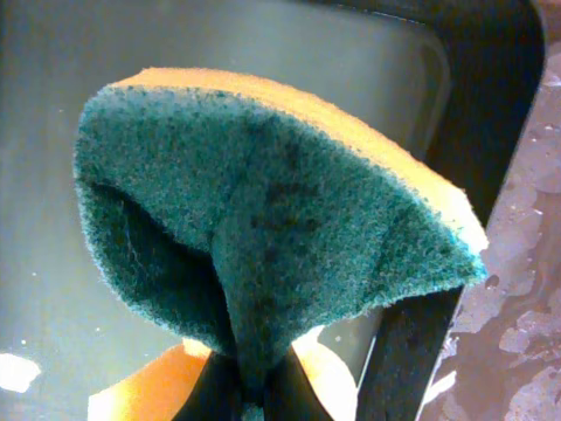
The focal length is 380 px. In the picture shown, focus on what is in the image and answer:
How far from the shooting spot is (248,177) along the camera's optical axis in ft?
0.220

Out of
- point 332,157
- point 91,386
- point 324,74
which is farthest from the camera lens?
point 91,386

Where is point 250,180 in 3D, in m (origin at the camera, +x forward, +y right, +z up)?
(0.067, -0.005, 0.005)

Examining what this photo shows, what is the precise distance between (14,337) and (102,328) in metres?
0.038

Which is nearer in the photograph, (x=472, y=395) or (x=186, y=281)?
(x=186, y=281)

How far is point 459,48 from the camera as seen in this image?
0.433 feet

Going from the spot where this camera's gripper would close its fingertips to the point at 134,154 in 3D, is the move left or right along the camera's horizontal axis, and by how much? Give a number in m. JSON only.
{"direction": "left", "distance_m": 0.019}

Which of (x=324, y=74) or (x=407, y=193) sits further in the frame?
(x=324, y=74)

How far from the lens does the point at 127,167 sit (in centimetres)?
6.8

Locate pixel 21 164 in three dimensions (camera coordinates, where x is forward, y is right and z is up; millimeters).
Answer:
(138, -99, 18)

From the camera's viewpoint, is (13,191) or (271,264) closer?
(271,264)

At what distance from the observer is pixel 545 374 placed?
0.181 m

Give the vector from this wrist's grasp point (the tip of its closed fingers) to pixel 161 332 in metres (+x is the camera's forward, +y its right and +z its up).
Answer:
(0.064, -0.044, -0.018)

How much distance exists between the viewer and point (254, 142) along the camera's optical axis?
65 mm

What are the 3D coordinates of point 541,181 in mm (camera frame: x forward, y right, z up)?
(159, 105, 12)

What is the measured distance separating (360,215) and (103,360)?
146mm

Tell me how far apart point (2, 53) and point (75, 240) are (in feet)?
0.238

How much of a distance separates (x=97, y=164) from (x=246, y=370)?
47mm

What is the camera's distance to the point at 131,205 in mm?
72

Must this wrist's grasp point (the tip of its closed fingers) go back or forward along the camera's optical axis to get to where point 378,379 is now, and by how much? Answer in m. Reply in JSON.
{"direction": "forward", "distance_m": 0.068}

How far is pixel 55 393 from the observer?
162mm

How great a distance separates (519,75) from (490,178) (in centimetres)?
3.0

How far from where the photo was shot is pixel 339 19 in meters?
0.134

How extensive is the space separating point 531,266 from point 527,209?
25mm

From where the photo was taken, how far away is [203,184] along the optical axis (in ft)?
0.227

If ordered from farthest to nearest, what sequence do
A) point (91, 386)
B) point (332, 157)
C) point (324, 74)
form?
point (91, 386) > point (324, 74) > point (332, 157)

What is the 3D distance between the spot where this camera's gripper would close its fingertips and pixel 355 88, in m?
0.098
